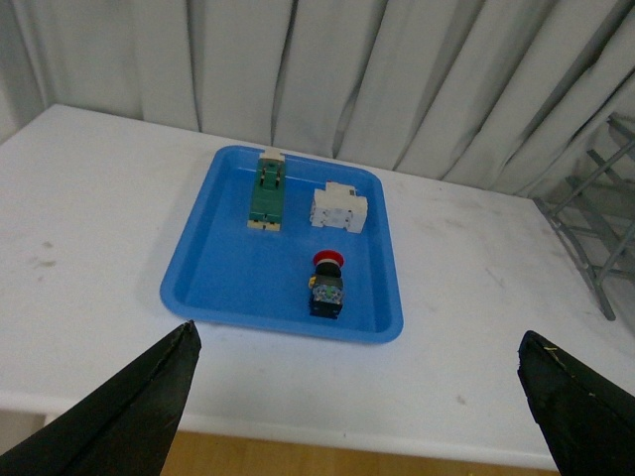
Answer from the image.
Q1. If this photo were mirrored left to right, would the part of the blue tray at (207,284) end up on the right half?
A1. yes

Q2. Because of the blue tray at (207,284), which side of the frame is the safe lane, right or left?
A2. right

